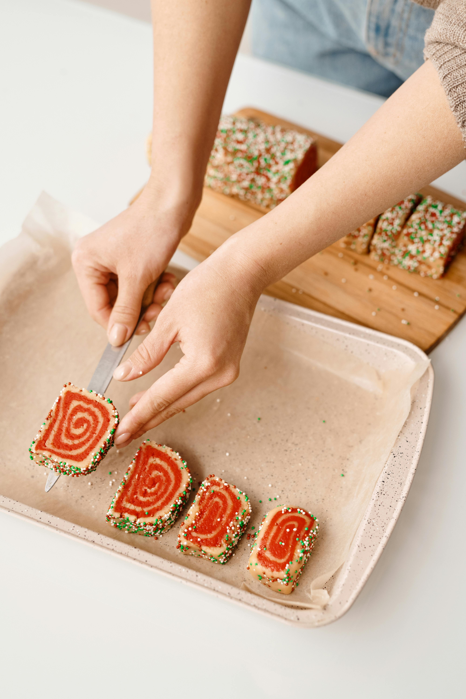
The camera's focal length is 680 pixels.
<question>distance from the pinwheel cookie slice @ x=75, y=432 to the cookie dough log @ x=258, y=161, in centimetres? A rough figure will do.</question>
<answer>Roughly 30 centimetres.</answer>
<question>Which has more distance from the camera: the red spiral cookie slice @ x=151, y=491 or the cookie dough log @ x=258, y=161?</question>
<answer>The cookie dough log is the more distant one.</answer>
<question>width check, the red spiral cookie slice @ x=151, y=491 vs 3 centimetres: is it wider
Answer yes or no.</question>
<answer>Yes.</answer>
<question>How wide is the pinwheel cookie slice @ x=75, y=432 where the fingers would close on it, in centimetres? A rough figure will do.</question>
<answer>Around 5 centimetres, I'd say.</answer>
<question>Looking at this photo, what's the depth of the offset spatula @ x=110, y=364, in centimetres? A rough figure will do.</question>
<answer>It's about 51 centimetres away.</answer>
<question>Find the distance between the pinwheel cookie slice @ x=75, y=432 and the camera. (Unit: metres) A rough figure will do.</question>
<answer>It's roughly 0.49 metres from the lens.</answer>
